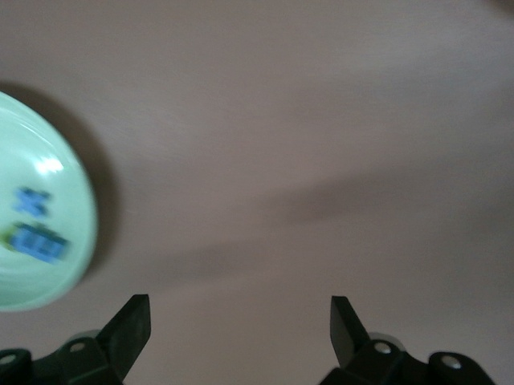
> is the gripper right of the green plate at x=49, y=272
yes
> what depth is the green plate at x=49, y=272 at
Report lengths in cm.
Measured from the camera, the green plate at x=49, y=272 is 28.8 cm away.
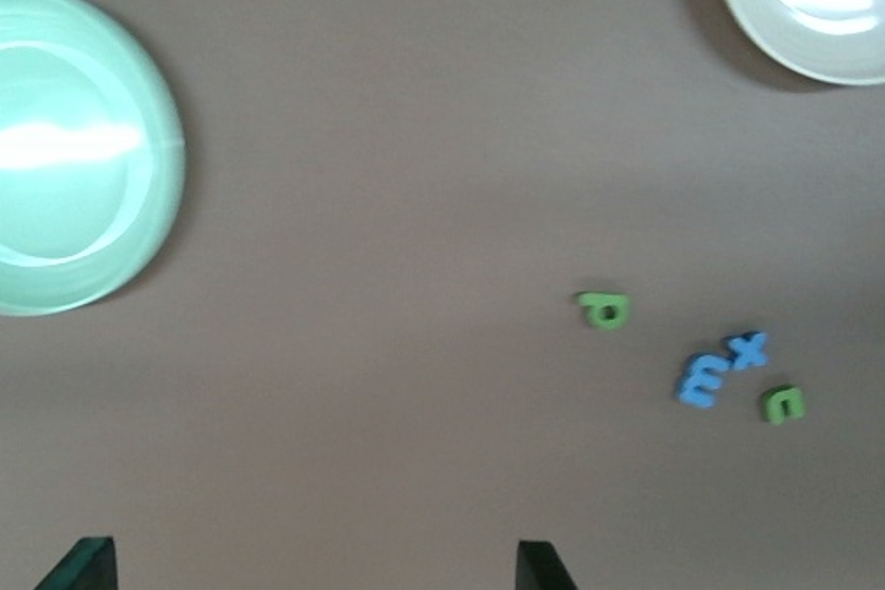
> is the gripper right of the green plate at x=11, y=149
yes
> what depth is the green plate at x=11, y=149 at
Report lengths in cm.
Measured from the camera, the green plate at x=11, y=149 is 44.0 cm away.
